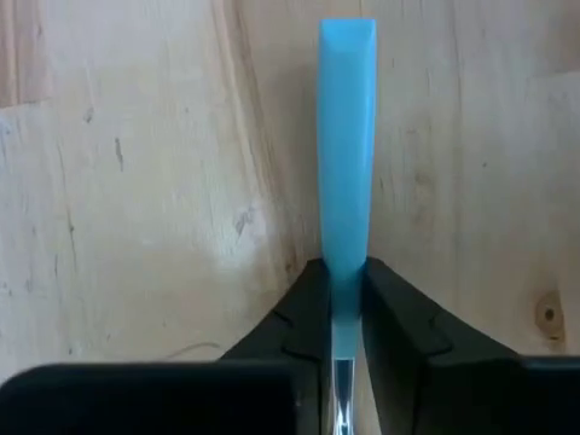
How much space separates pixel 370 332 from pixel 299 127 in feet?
0.16

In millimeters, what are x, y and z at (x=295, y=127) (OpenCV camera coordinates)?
(1, -21, 92)

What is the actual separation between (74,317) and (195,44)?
7.1cm

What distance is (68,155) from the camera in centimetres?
9.6

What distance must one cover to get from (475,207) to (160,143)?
76 millimetres

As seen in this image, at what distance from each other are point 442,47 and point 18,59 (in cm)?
9.9

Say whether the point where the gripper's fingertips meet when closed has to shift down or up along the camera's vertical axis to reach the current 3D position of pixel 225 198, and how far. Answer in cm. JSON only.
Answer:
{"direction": "up", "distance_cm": 2.2}

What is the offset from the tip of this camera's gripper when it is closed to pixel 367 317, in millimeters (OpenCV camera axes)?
(0, 5, -19)

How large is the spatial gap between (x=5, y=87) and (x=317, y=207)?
0.258 feet

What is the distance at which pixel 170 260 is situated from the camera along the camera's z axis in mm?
96

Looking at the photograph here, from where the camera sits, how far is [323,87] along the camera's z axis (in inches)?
3.24

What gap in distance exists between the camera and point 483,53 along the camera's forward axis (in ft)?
0.29

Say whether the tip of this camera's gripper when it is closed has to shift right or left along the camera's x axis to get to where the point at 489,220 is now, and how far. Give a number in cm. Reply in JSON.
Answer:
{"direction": "right", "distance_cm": 3.0}

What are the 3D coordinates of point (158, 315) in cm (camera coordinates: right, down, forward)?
(-3.1, 2.4, 9.7)

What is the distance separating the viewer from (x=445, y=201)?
0.09 meters

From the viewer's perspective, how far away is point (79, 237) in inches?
3.83

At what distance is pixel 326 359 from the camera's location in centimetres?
7.4

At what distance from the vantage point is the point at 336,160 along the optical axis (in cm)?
8.4

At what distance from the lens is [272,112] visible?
0.09 metres

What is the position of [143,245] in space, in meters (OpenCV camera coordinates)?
(-0.035, 0.007, 0.096)

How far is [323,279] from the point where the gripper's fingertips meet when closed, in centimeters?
2.3

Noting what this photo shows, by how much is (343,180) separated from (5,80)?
0.272 feet
